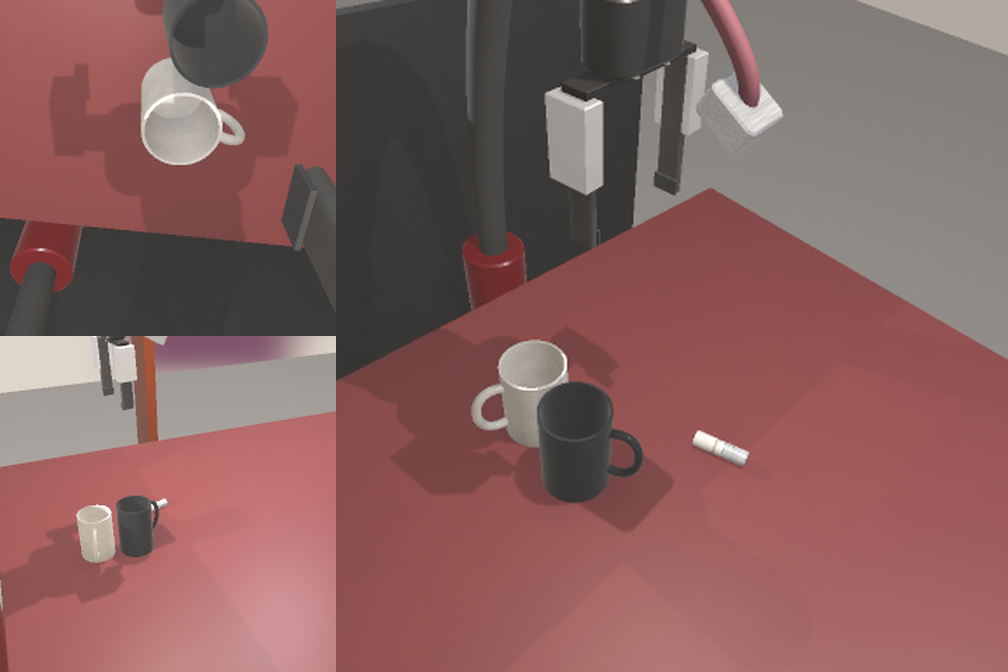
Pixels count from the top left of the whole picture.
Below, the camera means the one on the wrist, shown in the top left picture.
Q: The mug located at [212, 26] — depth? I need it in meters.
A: Roughly 0.414 meters.
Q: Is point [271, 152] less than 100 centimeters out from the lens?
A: yep
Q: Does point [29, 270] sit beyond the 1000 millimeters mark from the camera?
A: nope
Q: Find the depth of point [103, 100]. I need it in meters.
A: It's about 0.454 meters away.
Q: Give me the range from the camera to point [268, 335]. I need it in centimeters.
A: It's roughly 69.8 centimeters from the lens.
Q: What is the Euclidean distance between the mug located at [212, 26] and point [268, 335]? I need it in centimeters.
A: Close to 52.2 centimeters.
